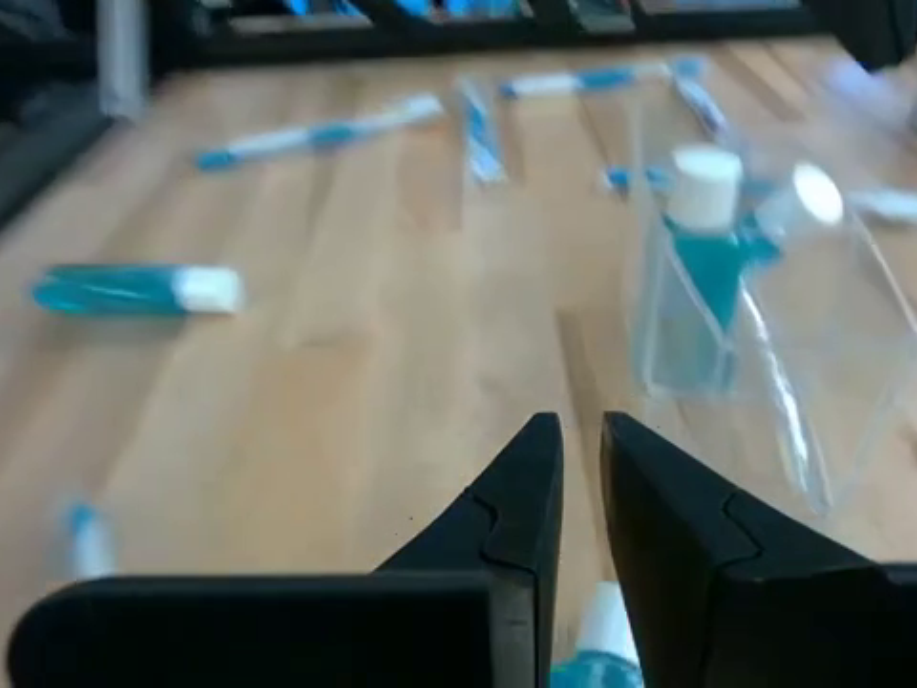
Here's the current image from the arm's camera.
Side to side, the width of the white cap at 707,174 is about 23 mm.
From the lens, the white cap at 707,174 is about 199 mm away.
